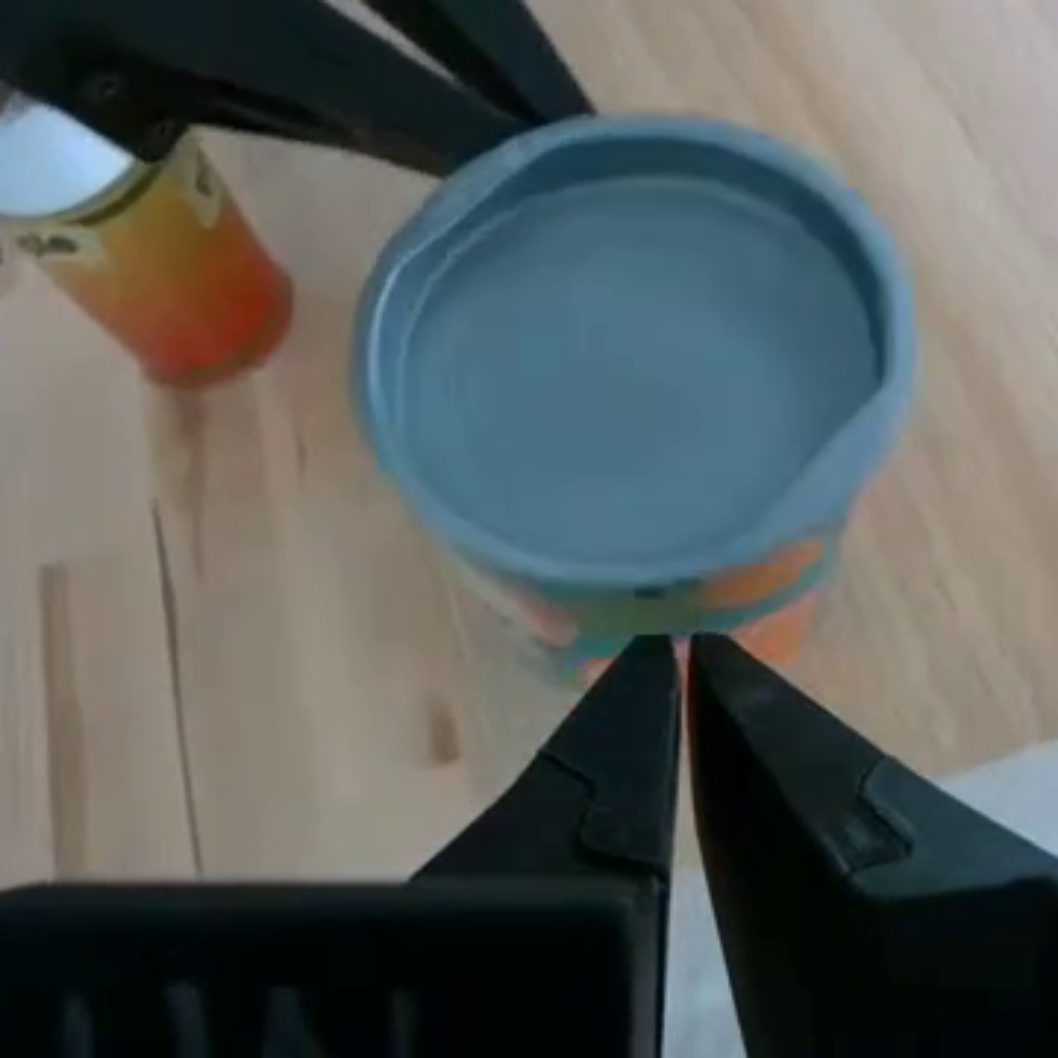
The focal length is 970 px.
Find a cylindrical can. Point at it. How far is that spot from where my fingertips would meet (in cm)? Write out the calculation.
Where the fingertips would meet: pixel (700, 692), depth ≈ 10.9 cm
Cylindrical can: pixel (130, 230), depth ≈ 28.5 cm
Ahead = object depth − fingertip depth = 28.5 − 10.9 = 17.6 cm
Right of the fingertips ≈ -15.2 cm
Down from the fingertips ≈ -10.7 cm
Total distance = √(ahead² + right² + down²) = √(17.6² + (-15.2)² + (-10.7)²) = 25.6 cm
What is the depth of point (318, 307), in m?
0.38
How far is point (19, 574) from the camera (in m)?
0.34
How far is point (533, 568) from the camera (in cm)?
10.4
